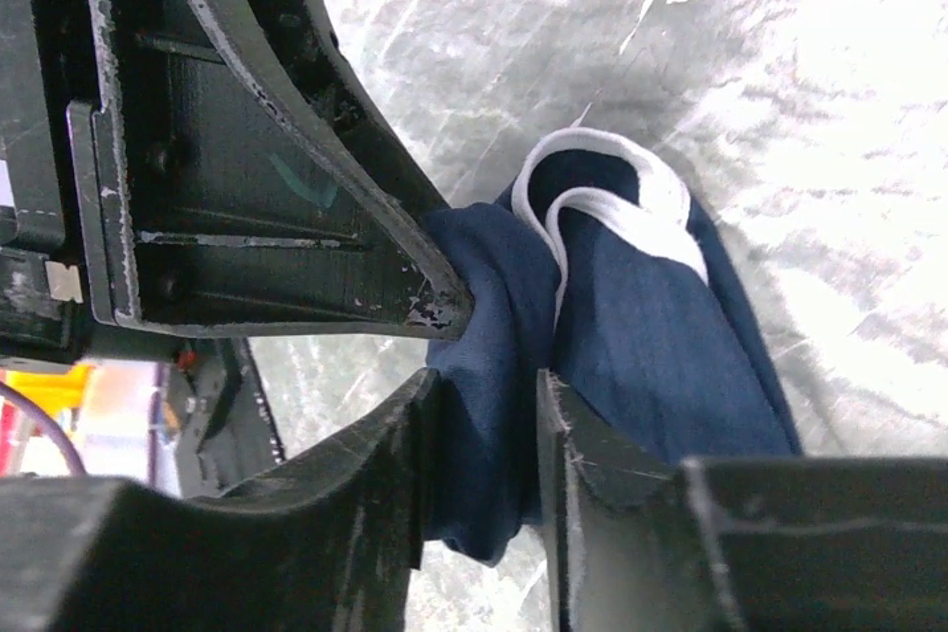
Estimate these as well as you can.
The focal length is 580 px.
**How much do the fingers need to go left or right to get in line with the navy cloth near (656, 347)?**
4.0 centimetres to the right.

**i need the depth for the navy cloth near (656, 347)**
13.7 centimetres.

